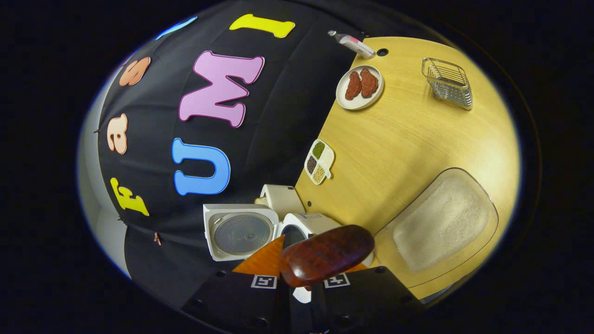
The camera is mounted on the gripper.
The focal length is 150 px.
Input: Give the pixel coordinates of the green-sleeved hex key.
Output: can't see any green-sleeved hex key
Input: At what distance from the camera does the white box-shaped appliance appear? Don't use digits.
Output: sixty-two centimetres
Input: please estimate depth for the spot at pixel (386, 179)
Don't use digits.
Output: thirty-three centimetres
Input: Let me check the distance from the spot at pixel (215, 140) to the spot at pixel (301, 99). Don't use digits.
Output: forty-four centimetres
